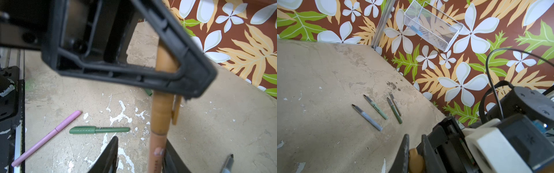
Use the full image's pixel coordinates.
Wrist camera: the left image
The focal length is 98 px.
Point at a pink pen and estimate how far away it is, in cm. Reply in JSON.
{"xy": [43, 141], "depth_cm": 21.2}
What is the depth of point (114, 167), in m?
0.083
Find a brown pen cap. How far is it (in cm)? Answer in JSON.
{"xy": [161, 110], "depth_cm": 5.8}
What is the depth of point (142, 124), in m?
0.258
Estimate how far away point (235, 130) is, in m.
0.268
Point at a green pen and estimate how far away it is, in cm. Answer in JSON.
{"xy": [112, 130], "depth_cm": 23.6}
